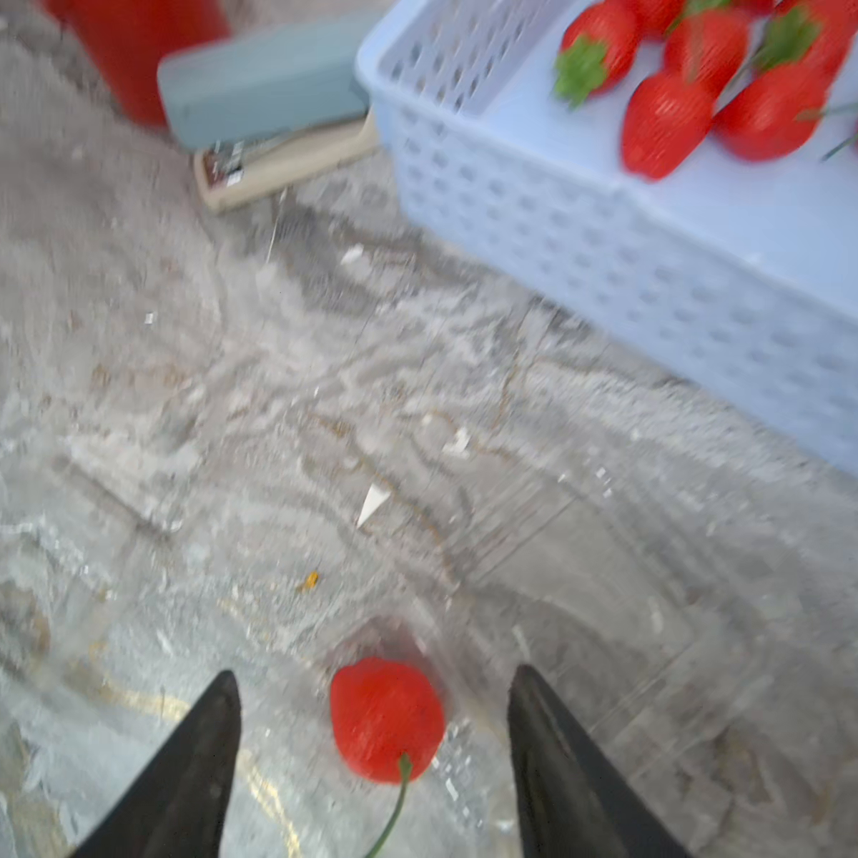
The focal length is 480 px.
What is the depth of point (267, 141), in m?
0.287
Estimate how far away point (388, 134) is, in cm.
22.2
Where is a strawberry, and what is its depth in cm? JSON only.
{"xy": [385, 713], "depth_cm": 17.1}
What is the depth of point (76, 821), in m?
0.203
